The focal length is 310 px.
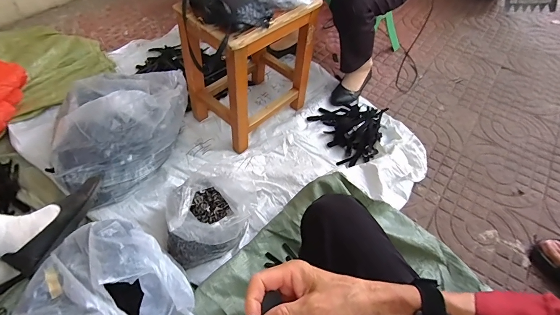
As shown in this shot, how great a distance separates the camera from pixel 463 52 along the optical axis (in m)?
1.36

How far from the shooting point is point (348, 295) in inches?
11.19

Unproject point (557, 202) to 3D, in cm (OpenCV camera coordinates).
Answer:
(79.1, 12.6, 92.9)

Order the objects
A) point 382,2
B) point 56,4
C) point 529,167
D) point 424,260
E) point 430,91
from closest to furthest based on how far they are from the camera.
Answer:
1. point 424,260
2. point 382,2
3. point 529,167
4. point 430,91
5. point 56,4

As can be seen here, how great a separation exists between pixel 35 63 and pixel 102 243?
2.857ft

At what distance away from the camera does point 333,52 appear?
4.405 feet

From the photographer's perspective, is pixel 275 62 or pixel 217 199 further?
pixel 275 62

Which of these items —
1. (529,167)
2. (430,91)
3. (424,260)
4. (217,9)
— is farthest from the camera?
(430,91)

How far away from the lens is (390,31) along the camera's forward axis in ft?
4.05

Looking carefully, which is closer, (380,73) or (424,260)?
(424,260)

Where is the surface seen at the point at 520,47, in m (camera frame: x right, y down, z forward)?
(1.047, -0.479, 1.394)

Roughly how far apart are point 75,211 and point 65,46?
788 mm

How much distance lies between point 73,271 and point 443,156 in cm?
103.2

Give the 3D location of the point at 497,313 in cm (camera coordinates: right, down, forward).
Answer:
(19.5, 13.9, 29.2)

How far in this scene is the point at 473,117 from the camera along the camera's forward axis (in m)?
1.15

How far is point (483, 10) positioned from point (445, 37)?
0.44 metres

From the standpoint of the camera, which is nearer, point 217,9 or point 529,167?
point 217,9

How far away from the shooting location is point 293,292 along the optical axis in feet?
0.97

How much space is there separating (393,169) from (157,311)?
0.68 meters

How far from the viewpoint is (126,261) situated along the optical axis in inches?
22.42

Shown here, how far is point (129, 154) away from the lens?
30.82 inches

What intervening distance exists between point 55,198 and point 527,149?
1423 mm

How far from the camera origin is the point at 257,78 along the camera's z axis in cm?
114.0
